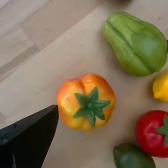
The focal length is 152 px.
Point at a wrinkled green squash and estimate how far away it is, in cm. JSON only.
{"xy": [136, 43], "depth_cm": 19.3}
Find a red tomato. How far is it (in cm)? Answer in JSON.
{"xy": [157, 133], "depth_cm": 20.9}
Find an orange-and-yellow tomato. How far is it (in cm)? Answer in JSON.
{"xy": [85, 100], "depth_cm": 18.0}
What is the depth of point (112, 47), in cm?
23.8
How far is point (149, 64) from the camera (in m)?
0.197
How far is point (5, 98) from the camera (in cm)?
22.8
